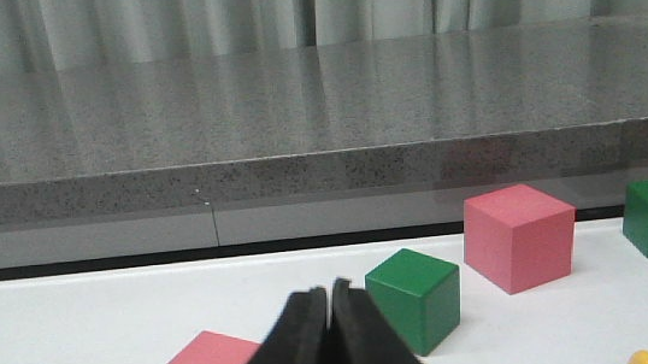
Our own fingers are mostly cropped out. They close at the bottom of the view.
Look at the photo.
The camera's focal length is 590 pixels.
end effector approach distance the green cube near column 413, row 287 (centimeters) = 24.9
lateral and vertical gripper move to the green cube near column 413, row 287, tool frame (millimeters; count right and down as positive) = [61, 124]
